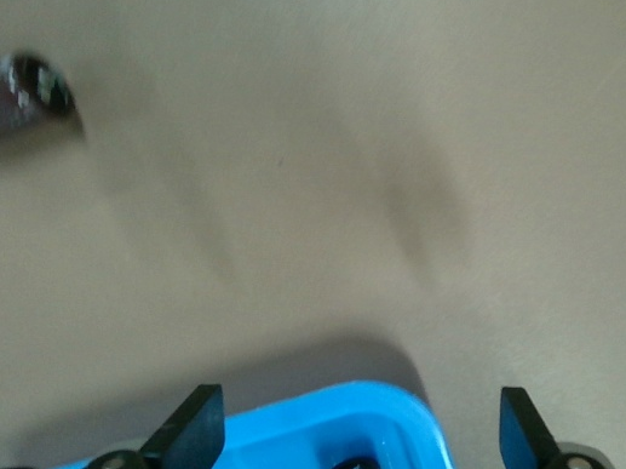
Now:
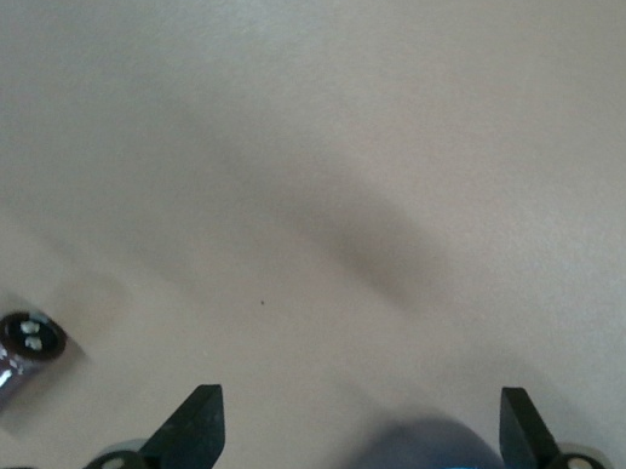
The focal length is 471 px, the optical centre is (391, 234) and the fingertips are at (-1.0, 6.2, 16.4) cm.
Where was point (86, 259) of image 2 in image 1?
[131, 43]
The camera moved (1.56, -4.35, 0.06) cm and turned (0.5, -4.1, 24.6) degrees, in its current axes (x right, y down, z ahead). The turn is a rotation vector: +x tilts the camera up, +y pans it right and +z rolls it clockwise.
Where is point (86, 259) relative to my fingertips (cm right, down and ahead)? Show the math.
Match in image 1: (131, 43)
Lens distortion: small
Without the rotation = (131, 43) rotated by (-0.5, 4.1, -24.6) degrees = (121, 168)
Parallax in y = 168 - 259 = -91 px
Pixels from centre = 168 - 234 = -66 px
Depth = (focal length * move down - pixels from centre * move ahead) / parallax = (471 * (-4.35) - (-66) * 0.06) / (-91) = (-2048.85 - (-3.96)) / (-91) = -2044.89 / (-91) = 22.5 cm
Right of the camera = (x - centre x) * depth / focal length = (86 - 391) * 22.5 / 471 = -14.6 cm
Down from the camera = (y - centre y) * depth / focal length = (259 - 234) * 22.5 / 471 = 1.2 cm
Offset = (right, down, depth) - fingertips = (-14.6, 1.2, 22.5) - (-1.0, 6.2, 16.4) = (-13.6, -5.0, 6.1) cm
Between the fingers? no
